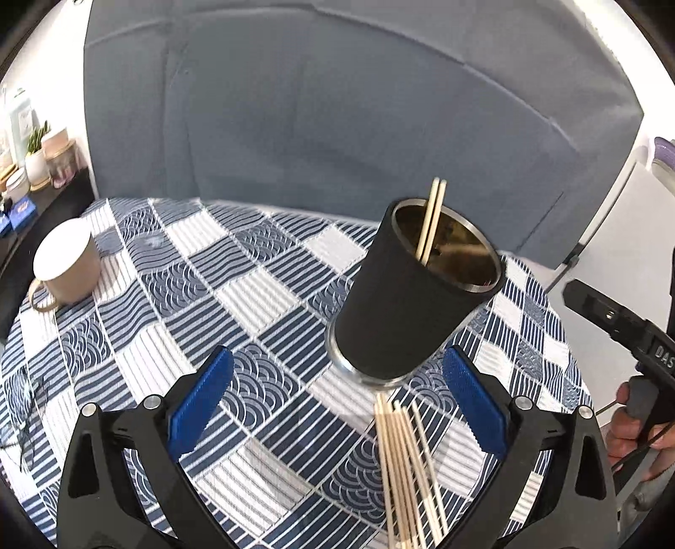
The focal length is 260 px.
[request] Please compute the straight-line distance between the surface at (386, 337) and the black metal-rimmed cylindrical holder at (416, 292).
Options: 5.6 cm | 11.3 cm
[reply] 5.6 cm
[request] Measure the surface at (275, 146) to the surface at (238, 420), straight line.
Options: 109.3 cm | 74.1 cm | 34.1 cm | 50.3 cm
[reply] 34.1 cm
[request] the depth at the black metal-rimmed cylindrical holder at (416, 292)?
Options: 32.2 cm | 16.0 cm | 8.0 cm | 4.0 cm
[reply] 16.0 cm
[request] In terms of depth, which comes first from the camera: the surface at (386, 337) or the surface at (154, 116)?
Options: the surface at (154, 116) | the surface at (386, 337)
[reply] the surface at (386, 337)
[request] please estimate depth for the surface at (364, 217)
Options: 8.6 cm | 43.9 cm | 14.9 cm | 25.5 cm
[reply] 43.9 cm
